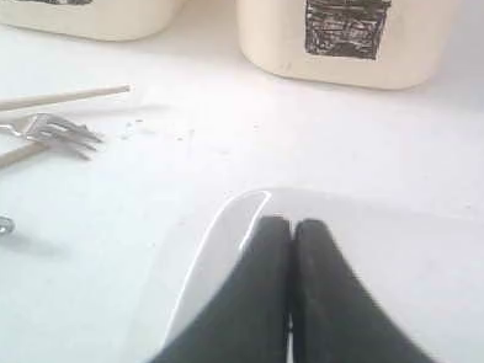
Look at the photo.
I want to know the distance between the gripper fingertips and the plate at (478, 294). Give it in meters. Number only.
0.231
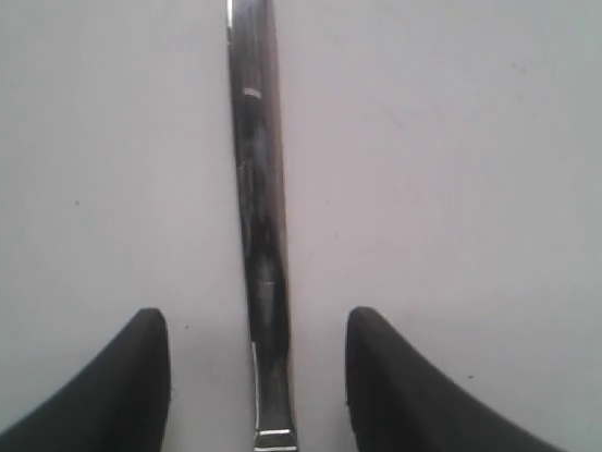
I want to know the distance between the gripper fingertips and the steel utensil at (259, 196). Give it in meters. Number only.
0.046
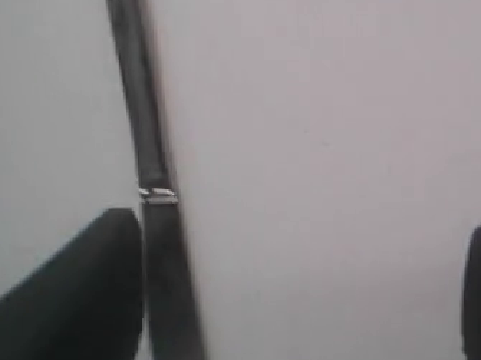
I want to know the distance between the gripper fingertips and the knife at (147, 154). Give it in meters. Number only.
0.118
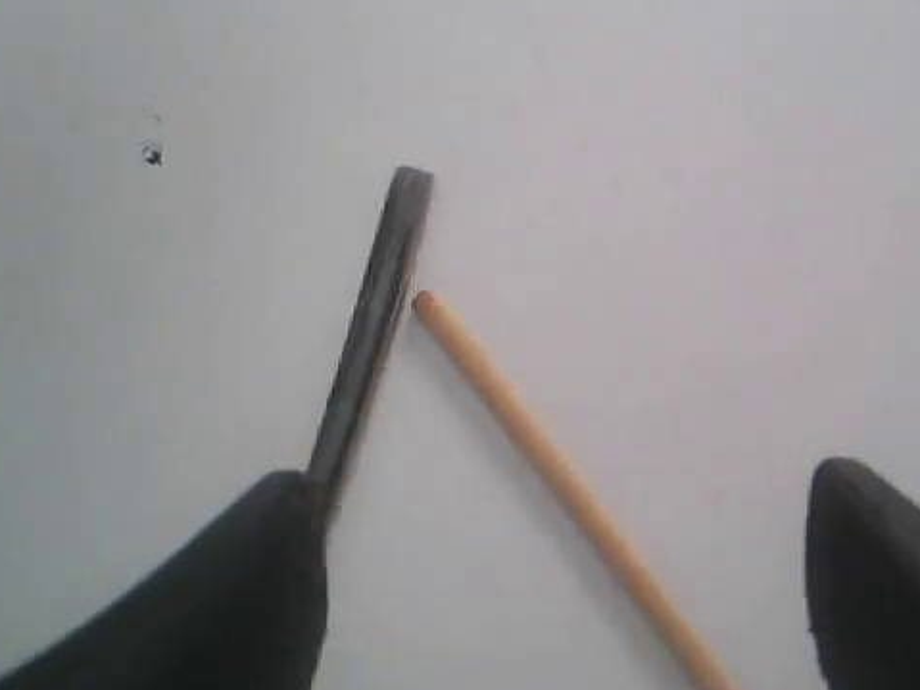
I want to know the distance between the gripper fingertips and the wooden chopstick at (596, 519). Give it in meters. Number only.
0.132
